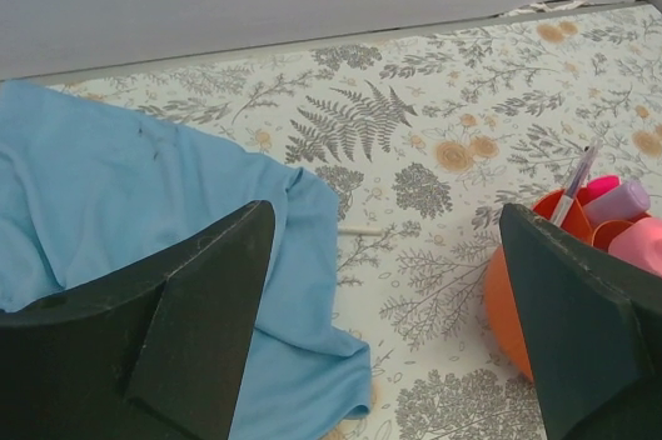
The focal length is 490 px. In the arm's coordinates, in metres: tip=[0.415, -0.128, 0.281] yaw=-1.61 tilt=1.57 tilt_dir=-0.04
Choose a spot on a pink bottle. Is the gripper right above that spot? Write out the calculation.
Pink bottle: at (652, 244)
Where the gripper would land: (305, 405)
Error right in the image ≈ 0.190 m
Error up in the image ≈ 0.070 m
Image right, in the arm's axes = (cos(yaw), sin(yaw)) = (cos(-1.61), sin(-1.61)) = (-0.039, -0.999)
Image up, in the arm's axes = (-sin(yaw), cos(yaw)) = (0.999, -0.039)
Move = error right * image right + error up * image up = 0.190 * (-0.039, -0.999) + 0.070 * (0.999, -0.039) = (0.063, -0.193) m
Goal = tip + move = (0.415, -0.128) + (0.063, -0.193) = (0.478, -0.321) m
Distance to move = sqrt(0.063^2 + (-0.193)^2) = 0.203 m
Lined up (within 0.02 m)? 0.203 >= 0.02, so no
